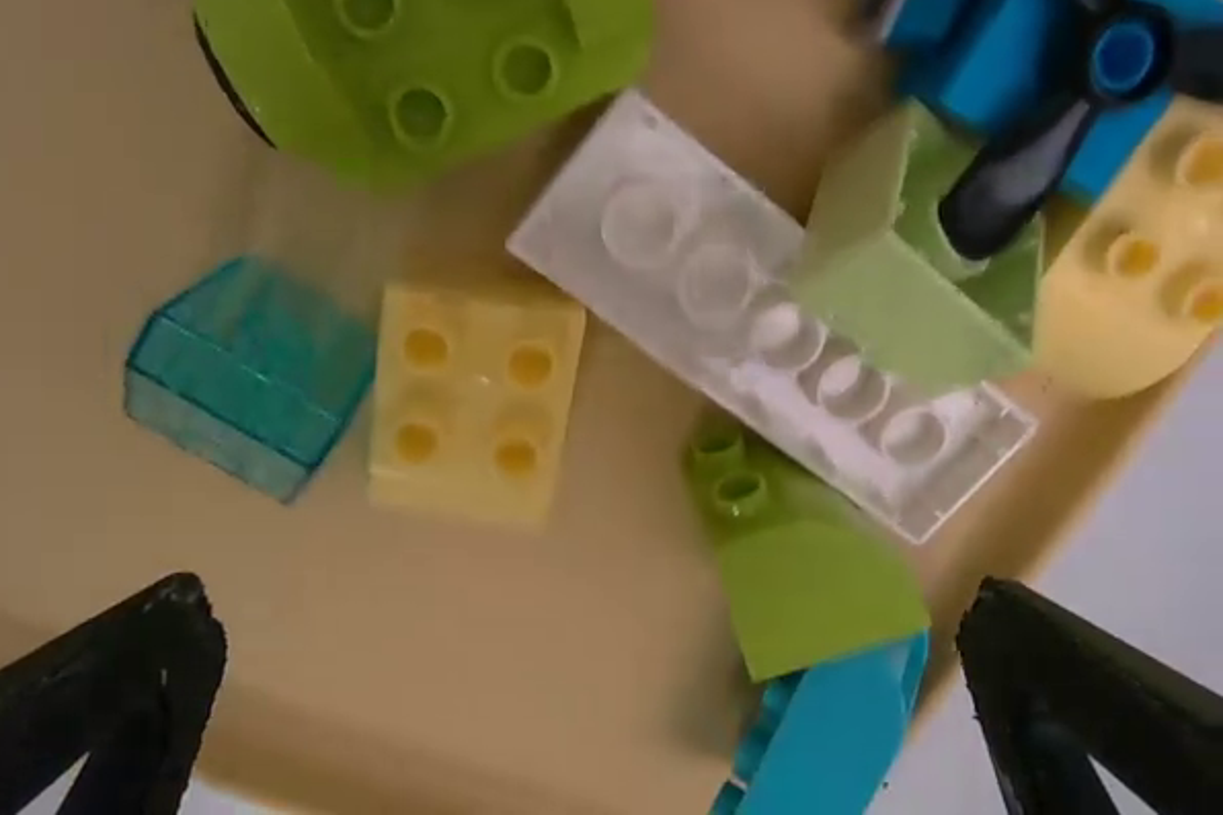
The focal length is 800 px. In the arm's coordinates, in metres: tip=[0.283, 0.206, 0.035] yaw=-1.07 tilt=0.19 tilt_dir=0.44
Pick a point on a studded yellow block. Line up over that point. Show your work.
Studded yellow block: pixel (477, 364)
Going straight down, the gripper lands at: (583, 421)
Error right in the image: about -0.018 m
Error up in the image: about 0.018 m
Image right, in the arm's axes = (cos(yaw), sin(yaw)) = (cos(-1.07), sin(-1.07)) = (0.480, -0.877)
Image up, in the arm's axes = (-sin(yaw), cos(yaw)) = (0.877, 0.480)
Move = error right * image right + error up * image up = -0.018 * (0.480, -0.877) + 0.018 * (0.877, 0.480) = (0.007, 0.024) m
Goal = tip + move = (0.283, 0.206) + (0.007, 0.024) = (0.290, 0.230) m
Distance to move = sqrt(0.007^2 + 0.024^2) = 0.025 m
Lined up to begin with (within 0.02 m)? 0.025 >= 0.02, so no
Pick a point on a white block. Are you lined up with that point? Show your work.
White block: pixel (645, 228)
Going straight down, the gripper lands at: (583, 421)
Error right in the image: about 0.010 m
Error up in the image: about 0.040 m
Image right, in the arm's axes = (cos(yaw), sin(yaw)) = (cos(-1.07), sin(-1.07)) = (0.480, -0.877)
Image up, in the arm's axes = (-sin(yaw), cos(yaw)) = (0.877, 0.480)
Move = error right * image right + error up * image up = 0.010 * (0.480, -0.877) + 0.040 * (0.877, 0.480) = (0.040, 0.010) m
Goal = tip + move = (0.283, 0.206) + (0.040, 0.010) = (0.323, 0.216) m
Distance to move = sqrt(0.040^2 + 0.010^2) = 0.041 m
Lined up (within 0.02 m)? 0.041 >= 0.02, so no
